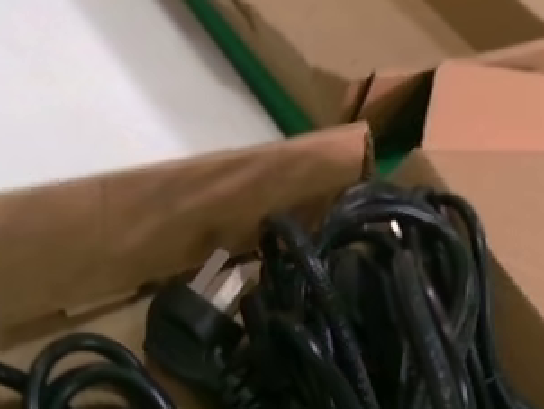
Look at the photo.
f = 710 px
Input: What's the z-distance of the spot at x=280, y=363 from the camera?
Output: 24.7 cm or so.
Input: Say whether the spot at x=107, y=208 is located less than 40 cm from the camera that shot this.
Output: yes
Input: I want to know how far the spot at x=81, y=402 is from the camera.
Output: Roughly 25.7 cm.
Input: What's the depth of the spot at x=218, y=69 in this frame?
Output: I'd say 40.5 cm.
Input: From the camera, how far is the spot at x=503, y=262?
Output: 31.2 cm from the camera.
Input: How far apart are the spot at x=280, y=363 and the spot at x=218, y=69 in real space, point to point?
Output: 20.8 cm or so.
